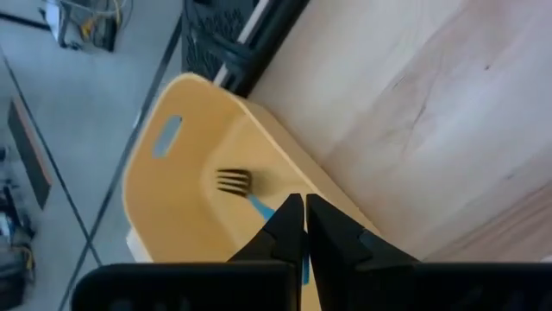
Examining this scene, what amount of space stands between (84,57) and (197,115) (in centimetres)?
270.8

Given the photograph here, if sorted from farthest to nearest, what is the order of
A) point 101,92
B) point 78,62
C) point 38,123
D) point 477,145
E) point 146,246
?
1. point 38,123
2. point 78,62
3. point 101,92
4. point 146,246
5. point 477,145

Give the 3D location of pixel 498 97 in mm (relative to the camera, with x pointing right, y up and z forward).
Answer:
(123, 34, 155)

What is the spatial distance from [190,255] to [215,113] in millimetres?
121

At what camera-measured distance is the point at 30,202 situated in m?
3.162

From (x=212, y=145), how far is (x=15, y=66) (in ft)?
14.399

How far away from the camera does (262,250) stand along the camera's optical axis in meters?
0.063

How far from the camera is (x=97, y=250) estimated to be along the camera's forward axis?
239.9 centimetres

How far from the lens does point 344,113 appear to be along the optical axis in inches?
8.12

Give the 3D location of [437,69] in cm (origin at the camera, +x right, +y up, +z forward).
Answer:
(9.8, 5.5, 17.1)

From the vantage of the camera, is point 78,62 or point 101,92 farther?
point 78,62

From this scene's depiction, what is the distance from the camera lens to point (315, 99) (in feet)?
0.718

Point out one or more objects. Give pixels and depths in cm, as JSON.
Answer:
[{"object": "fork", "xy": [246, 193], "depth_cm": 25.7}]

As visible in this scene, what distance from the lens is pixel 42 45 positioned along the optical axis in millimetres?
2749

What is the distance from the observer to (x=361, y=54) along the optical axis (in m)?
0.196

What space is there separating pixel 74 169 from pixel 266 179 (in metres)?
2.997

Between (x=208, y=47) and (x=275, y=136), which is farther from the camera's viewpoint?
(x=208, y=47)

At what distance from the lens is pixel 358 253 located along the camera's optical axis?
6.2 cm
